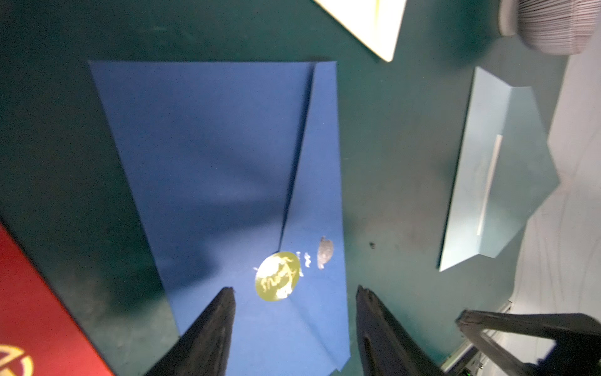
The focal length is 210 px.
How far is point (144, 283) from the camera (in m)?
0.091
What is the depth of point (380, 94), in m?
0.150
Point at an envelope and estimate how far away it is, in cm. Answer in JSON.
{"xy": [226, 132], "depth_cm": 9.8}
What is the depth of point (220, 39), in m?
0.091
